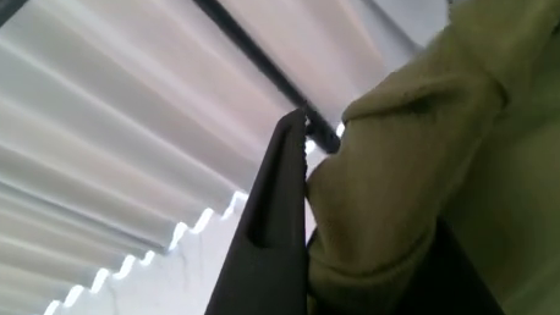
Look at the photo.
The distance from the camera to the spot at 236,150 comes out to one hundred fifty-five centimetres.
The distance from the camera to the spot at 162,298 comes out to one hundred seventy-two centimetres.
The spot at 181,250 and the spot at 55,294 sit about seventy-six centimetres from each other.
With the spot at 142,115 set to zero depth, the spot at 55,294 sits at sixty-nine centimetres.
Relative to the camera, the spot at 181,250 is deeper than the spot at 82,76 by sixty-one centimetres.
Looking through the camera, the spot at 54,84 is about one hundred nineteen centimetres away.
